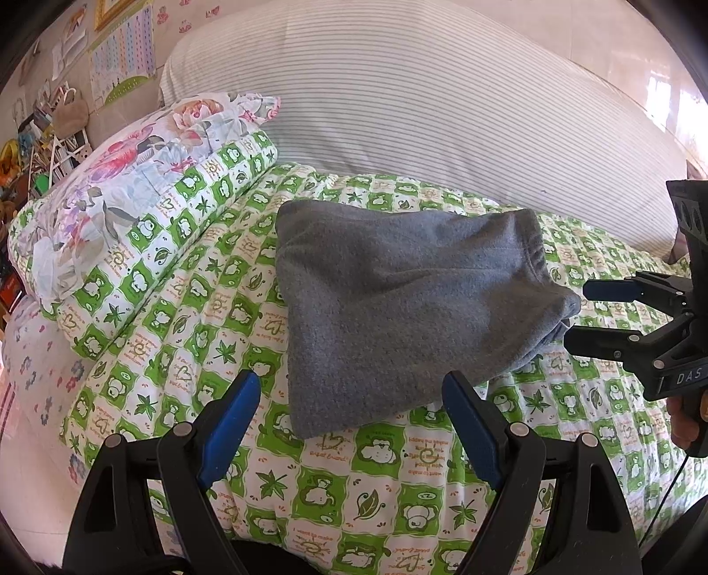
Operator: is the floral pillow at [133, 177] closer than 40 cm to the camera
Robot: yes
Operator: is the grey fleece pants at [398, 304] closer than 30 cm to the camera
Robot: yes
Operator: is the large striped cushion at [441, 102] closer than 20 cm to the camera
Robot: no
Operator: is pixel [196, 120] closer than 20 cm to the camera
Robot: no
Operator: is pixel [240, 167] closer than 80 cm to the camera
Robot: yes
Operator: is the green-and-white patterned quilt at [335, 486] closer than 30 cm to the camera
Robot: yes
